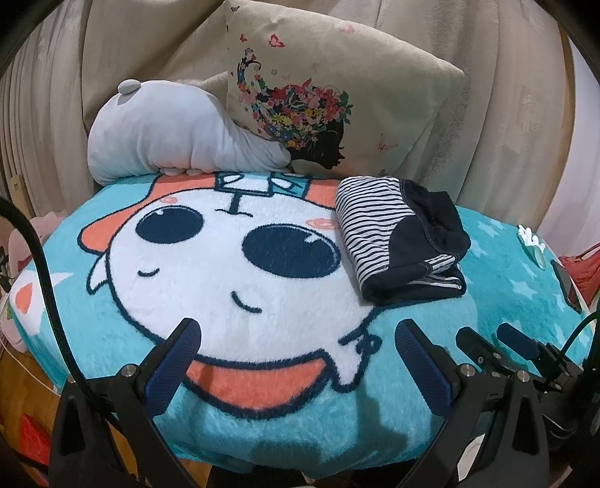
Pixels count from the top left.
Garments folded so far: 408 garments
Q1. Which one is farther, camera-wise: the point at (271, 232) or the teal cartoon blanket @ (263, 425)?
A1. the point at (271, 232)

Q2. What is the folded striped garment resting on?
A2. The folded striped garment is resting on the teal blanket.

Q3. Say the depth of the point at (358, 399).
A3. 5.2 inches

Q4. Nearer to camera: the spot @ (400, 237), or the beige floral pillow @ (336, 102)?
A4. the spot @ (400, 237)

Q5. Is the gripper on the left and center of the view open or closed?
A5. It is open.

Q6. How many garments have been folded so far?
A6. 408 garments

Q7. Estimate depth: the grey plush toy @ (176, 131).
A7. 11.9 inches

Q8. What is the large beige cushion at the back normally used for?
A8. It is normally used for resting or leaning on comfortably.

